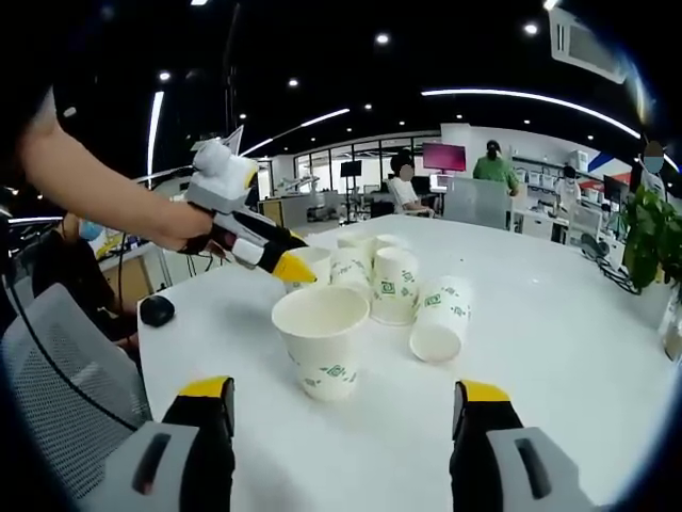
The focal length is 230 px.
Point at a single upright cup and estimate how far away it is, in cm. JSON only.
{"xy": [321, 339], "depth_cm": 13.9}
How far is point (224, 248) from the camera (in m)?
0.22
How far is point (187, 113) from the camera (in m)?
2.37
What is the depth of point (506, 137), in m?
3.09
